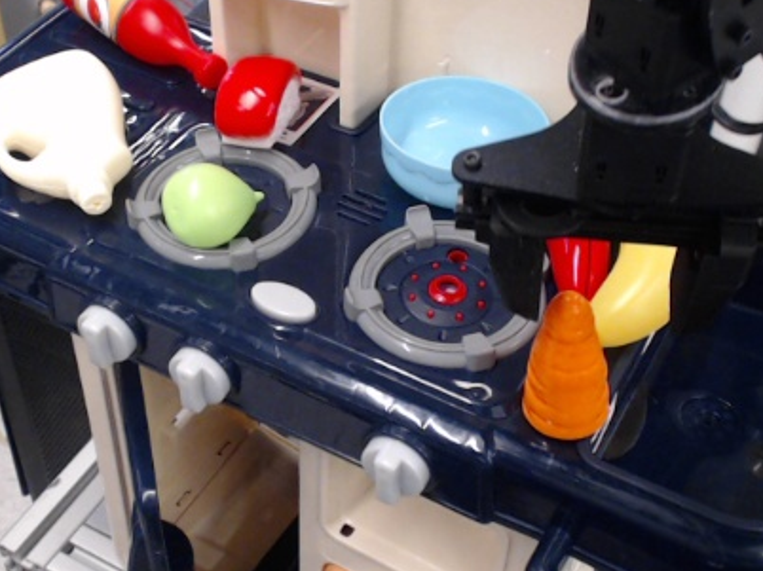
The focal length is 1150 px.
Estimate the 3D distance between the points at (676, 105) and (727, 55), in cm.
2.0
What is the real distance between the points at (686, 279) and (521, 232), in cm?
6.8
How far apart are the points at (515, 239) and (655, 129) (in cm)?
6.8
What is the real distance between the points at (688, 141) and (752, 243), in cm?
4.9
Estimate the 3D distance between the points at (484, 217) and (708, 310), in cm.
7.8
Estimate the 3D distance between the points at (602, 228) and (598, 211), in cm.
1.9
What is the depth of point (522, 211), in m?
0.354
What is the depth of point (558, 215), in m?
0.357
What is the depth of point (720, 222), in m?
0.346
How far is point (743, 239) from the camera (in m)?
0.342
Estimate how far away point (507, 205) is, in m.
0.353
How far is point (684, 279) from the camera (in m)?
0.387
